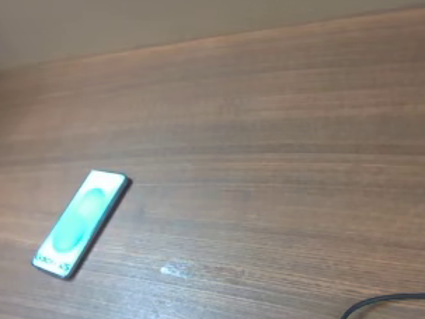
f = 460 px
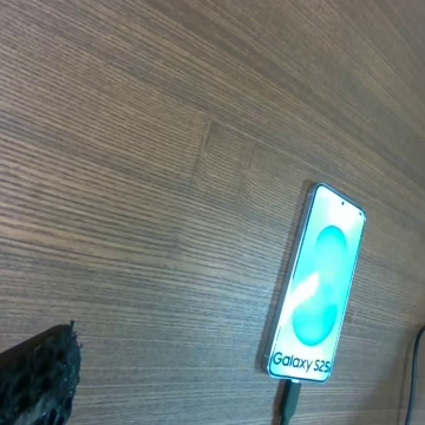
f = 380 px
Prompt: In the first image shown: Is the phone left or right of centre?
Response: left

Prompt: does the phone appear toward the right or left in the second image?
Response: right

